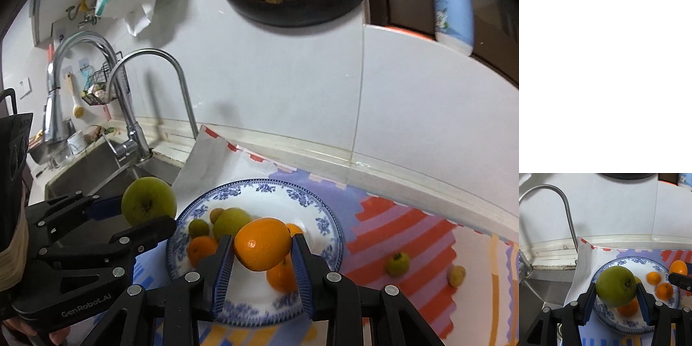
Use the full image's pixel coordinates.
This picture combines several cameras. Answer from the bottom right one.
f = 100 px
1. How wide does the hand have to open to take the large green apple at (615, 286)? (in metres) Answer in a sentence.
To fit around the large green apple at (615, 286), the fingers should spread 0.046 metres.
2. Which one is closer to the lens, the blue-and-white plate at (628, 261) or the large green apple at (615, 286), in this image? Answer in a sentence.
Of the two, the blue-and-white plate at (628, 261) and the large green apple at (615, 286), the one nearest the camera is the large green apple.
